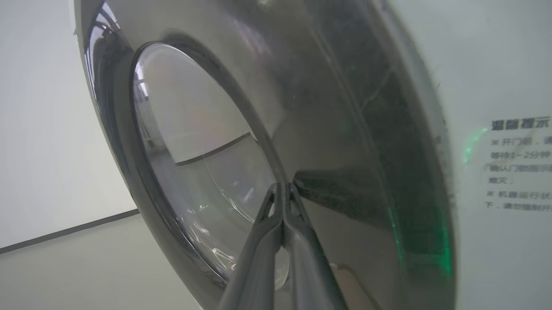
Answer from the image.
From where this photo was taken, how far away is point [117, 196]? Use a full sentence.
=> In this image, the depth of point [117, 196] is roughly 1.40 metres.
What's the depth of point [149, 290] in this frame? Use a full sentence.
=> Point [149, 290] lies at roughly 0.71 metres from the camera.
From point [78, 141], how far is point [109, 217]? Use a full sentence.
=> The Euclidean distance from point [78, 141] to point [109, 217] measures 0.53 metres.
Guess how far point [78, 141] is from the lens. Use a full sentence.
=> The estimated depth of point [78, 141] from the camera is 1.28 metres.
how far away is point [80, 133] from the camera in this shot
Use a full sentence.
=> Relative to the camera, point [80, 133] sits at a depth of 1.28 metres.
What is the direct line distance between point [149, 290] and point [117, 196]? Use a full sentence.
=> A straight line from point [149, 290] to point [117, 196] would be 0.95 metres long.
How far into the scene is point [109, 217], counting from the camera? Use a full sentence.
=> Seen from the camera, point [109, 217] lies at a depth of 1.38 metres.
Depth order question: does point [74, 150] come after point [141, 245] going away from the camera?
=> yes
